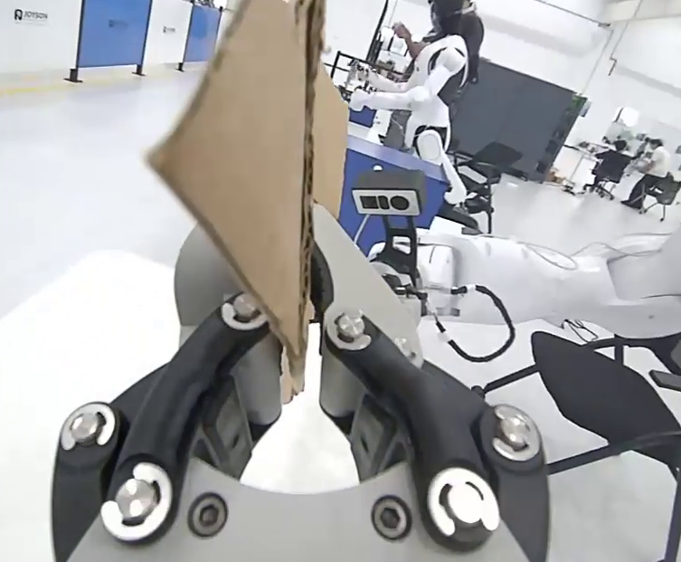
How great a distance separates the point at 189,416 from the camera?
0.077 meters

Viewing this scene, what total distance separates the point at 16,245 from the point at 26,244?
0.040 metres

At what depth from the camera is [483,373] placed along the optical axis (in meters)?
2.069

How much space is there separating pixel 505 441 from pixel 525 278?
50.4 centimetres

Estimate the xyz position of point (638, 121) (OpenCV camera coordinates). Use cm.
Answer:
(446.2, -236.1, 646.7)

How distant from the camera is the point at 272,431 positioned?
1.832ft

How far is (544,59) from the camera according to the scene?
6.599 meters

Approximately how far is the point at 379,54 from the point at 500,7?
9.805 ft

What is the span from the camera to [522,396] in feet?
6.655

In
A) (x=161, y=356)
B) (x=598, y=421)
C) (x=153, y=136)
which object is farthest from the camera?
(x=153, y=136)

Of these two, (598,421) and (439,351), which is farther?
(439,351)

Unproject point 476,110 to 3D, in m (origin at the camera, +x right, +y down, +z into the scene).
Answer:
(1.880, -2.326, 5.860)

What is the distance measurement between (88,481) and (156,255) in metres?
2.078

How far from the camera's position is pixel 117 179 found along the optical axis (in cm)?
243.3

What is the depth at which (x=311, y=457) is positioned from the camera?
1.811ft

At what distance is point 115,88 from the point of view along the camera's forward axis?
158.20 inches

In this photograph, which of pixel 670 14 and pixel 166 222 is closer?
pixel 166 222
